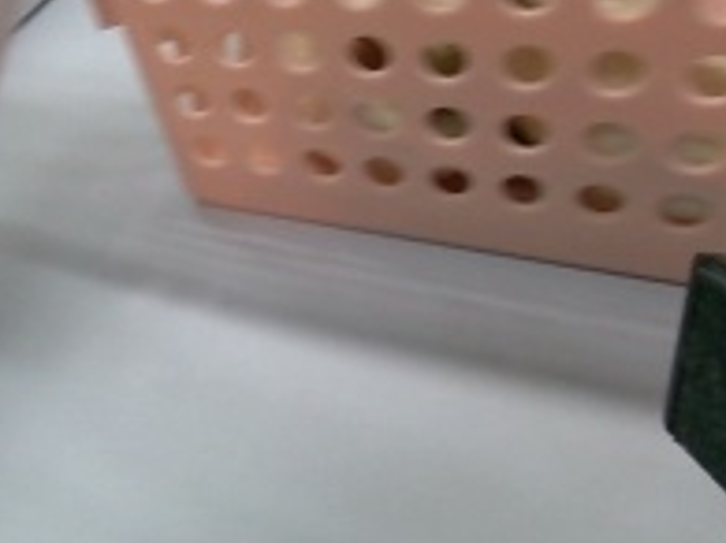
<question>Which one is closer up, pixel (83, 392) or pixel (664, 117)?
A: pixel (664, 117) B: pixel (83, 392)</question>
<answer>A</answer>
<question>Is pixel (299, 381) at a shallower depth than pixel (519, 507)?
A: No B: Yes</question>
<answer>A</answer>
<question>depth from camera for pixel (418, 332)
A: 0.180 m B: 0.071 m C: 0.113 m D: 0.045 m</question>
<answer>A</answer>
